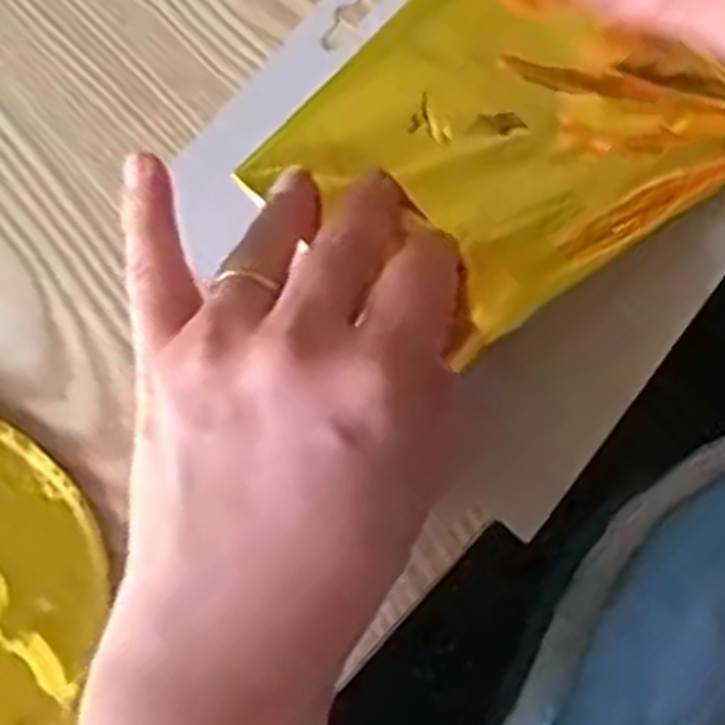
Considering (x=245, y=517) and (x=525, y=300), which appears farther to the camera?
(x=525, y=300)

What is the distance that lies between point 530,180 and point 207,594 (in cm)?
15.2

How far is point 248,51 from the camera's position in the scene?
34.2 cm

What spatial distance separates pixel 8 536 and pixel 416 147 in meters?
0.165

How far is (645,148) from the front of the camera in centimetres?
30.9

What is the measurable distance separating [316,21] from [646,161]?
0.123 metres

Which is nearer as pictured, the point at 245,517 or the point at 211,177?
the point at 245,517

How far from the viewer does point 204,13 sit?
0.347 meters

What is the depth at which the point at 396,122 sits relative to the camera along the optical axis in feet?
1.060

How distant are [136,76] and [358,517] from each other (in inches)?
7.11

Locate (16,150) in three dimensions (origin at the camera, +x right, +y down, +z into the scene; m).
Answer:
(-0.112, -0.073, 0.353)

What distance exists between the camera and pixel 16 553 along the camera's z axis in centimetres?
33.2

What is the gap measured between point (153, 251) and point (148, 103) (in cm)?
8.6

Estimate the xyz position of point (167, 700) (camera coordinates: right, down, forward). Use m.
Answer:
(-0.039, 0.069, 0.245)

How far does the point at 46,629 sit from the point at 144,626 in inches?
3.49

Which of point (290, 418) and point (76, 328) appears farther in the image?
point (76, 328)

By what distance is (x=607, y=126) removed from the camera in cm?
30.9

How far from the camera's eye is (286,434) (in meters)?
0.247

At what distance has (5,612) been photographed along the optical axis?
0.330 metres

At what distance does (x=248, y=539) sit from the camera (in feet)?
0.818

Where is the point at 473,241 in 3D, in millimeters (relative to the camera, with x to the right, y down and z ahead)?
(35, -38, 313)
